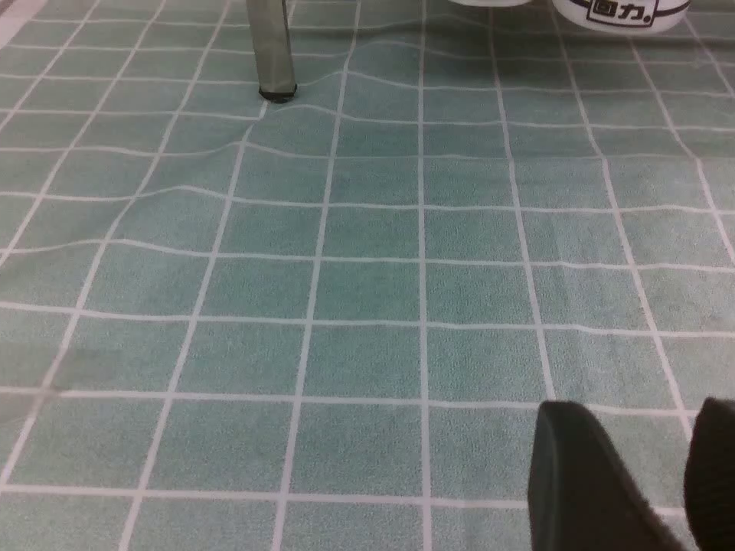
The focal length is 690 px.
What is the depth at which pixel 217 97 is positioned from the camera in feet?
1.380

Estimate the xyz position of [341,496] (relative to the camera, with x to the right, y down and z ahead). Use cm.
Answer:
(-0.9, 7.5, 23.4)

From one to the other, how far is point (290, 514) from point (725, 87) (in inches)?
14.50

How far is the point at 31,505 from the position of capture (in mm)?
234

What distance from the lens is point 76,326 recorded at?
11.44 inches

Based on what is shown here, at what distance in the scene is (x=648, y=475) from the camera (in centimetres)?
23.9

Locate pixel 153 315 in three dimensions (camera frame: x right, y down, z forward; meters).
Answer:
(-0.091, 0.017, 0.294)

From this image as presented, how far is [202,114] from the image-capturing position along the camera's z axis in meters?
0.406

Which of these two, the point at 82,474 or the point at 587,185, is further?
the point at 587,185

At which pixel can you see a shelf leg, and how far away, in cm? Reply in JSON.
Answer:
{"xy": [270, 49], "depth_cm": 40.6}

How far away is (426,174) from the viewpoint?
36.4 cm

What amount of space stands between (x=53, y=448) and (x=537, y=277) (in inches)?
8.11

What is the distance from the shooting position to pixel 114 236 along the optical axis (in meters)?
0.329

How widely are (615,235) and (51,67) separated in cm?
36.2

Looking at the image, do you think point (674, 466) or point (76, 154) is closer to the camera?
point (674, 466)

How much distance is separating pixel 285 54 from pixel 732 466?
0.363m

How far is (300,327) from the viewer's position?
0.289 meters

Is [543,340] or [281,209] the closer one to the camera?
[543,340]
